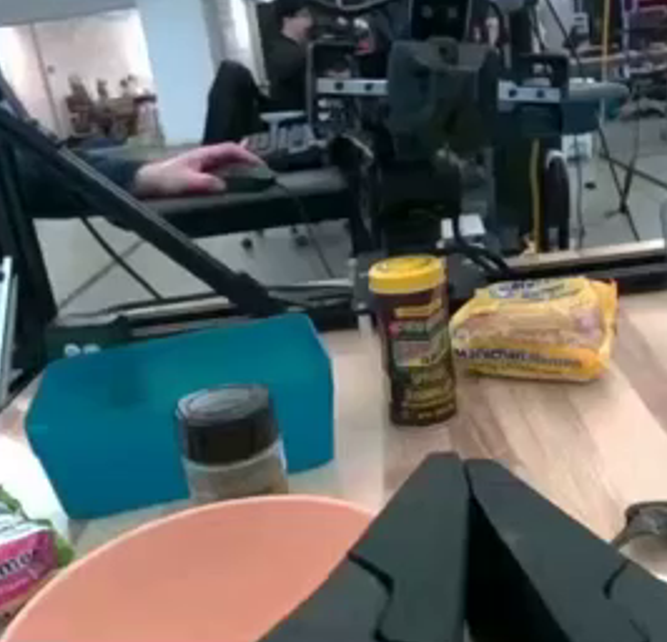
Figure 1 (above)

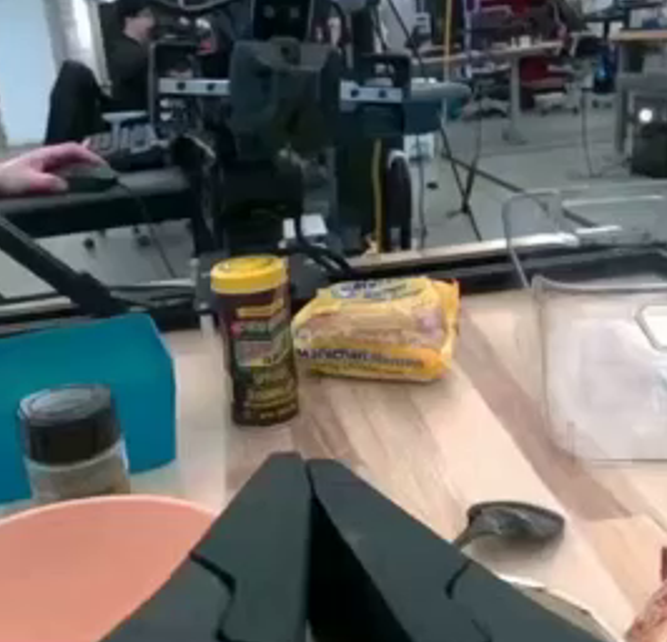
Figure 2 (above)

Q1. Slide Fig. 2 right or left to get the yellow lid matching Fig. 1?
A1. Right.

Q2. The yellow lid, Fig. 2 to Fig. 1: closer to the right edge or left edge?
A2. Right edge.

